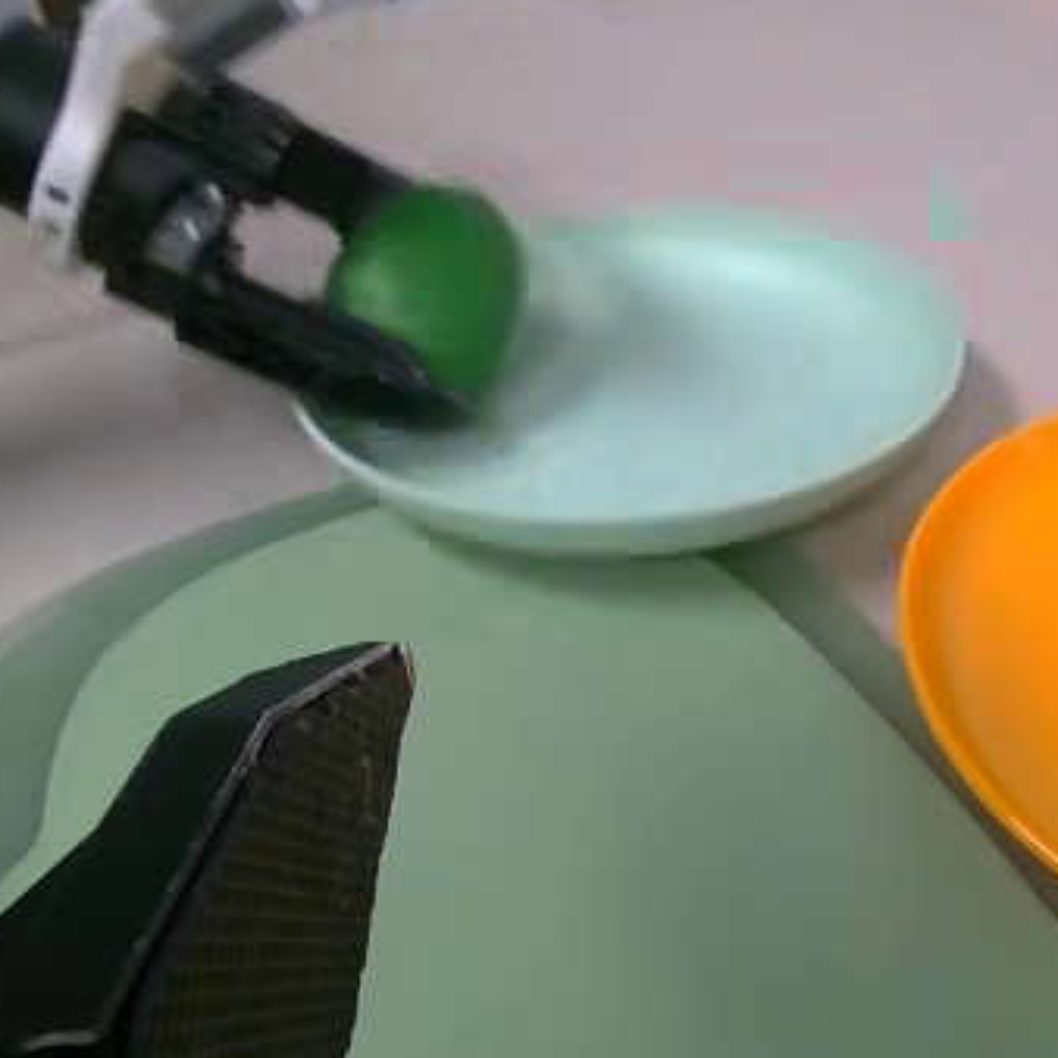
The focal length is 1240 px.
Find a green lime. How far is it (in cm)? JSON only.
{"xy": [433, 270], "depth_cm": 33.6}
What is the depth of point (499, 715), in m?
0.276
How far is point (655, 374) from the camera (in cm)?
38.4
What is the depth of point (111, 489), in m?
0.352
